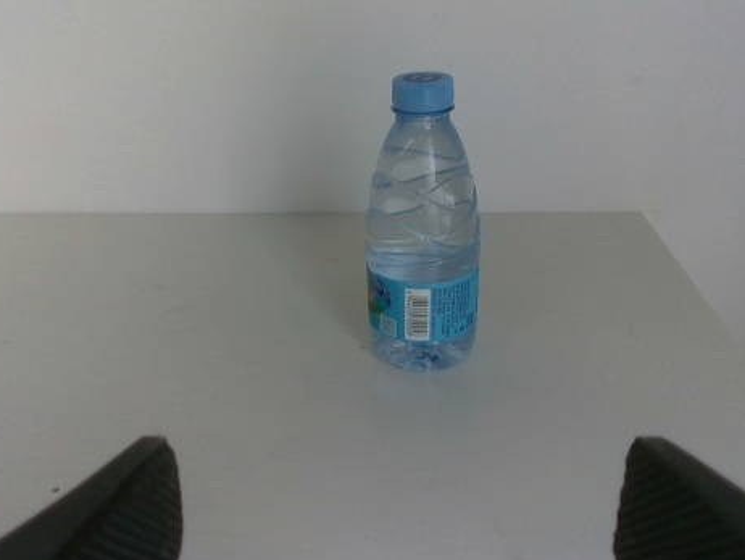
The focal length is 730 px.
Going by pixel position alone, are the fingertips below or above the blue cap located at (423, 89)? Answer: below
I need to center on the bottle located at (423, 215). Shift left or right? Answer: right
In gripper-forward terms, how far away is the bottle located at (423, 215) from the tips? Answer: 0.259 m
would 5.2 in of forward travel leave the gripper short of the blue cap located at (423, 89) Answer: yes
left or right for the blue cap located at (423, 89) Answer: right
